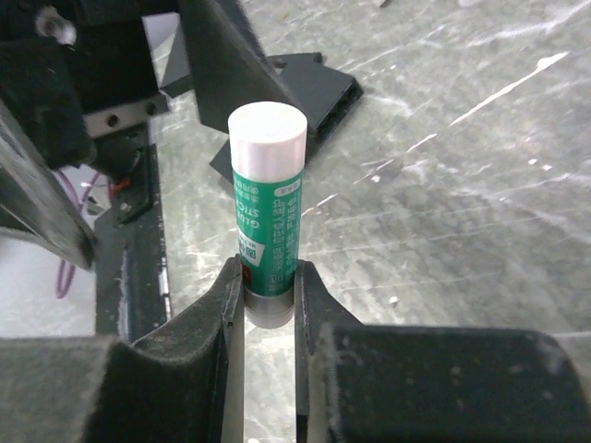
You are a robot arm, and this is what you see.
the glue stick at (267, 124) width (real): 18 mm
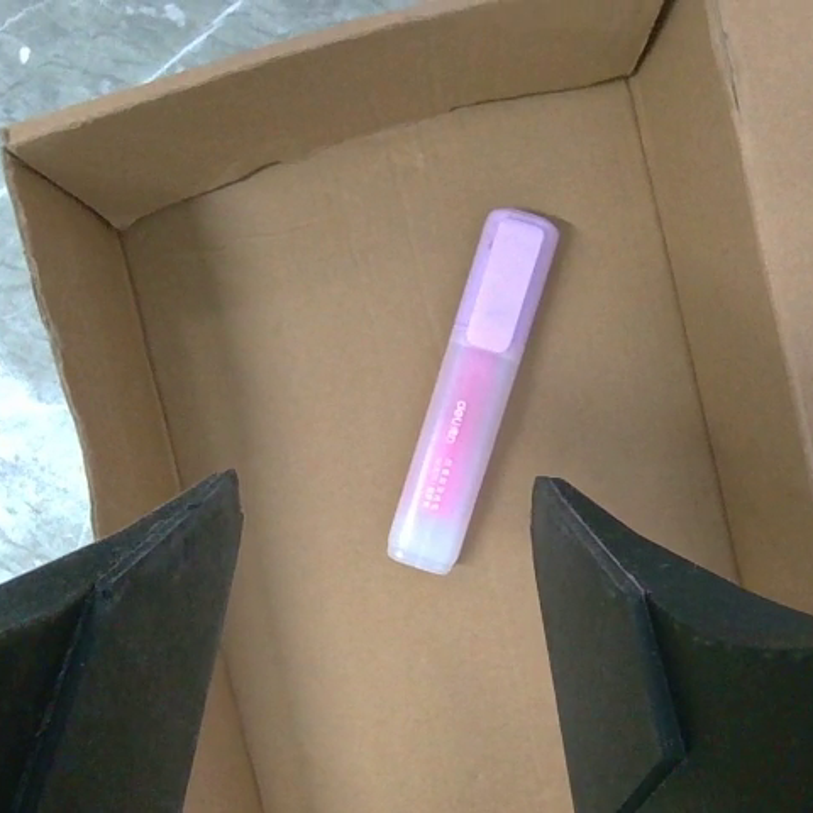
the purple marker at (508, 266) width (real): 23 mm
